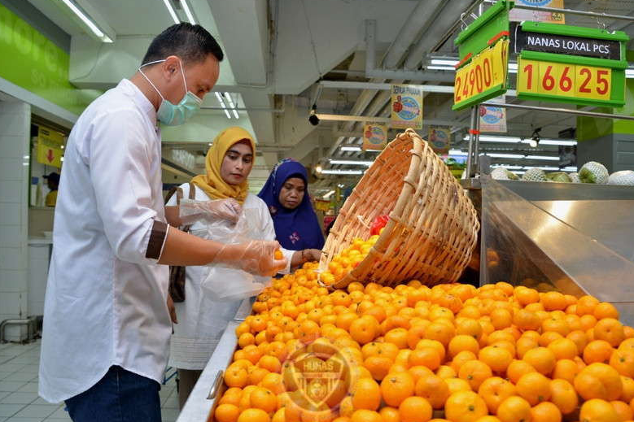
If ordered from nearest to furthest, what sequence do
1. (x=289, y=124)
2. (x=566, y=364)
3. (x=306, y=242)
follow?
(x=566, y=364) → (x=306, y=242) → (x=289, y=124)

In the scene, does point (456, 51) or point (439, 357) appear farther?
point (456, 51)

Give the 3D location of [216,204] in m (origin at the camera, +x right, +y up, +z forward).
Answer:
(-0.52, 0.03, 2.21)

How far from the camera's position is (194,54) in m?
1.51

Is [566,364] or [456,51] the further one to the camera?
[456,51]

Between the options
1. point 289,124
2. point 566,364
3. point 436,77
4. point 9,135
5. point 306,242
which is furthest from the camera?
point 289,124

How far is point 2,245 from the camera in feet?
18.4

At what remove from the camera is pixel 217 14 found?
15.8ft

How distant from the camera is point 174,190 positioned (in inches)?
98.0

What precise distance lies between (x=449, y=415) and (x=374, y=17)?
7.10 meters

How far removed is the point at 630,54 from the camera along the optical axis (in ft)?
25.8

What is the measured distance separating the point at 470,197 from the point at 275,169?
1.46m

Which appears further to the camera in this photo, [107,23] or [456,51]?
[456,51]

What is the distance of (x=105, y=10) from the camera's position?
20.5 ft

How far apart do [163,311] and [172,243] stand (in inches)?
16.6

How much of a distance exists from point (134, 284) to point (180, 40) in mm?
875

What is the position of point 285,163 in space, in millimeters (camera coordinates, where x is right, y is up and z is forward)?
(-231, 350, 3090)

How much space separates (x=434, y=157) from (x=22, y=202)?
589cm

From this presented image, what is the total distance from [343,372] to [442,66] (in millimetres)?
5990

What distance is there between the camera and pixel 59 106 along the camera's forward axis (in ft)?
21.8

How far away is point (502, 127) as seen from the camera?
281 inches

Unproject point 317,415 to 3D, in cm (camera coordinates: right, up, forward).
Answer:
(0, -47, 97)

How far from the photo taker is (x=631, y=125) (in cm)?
752
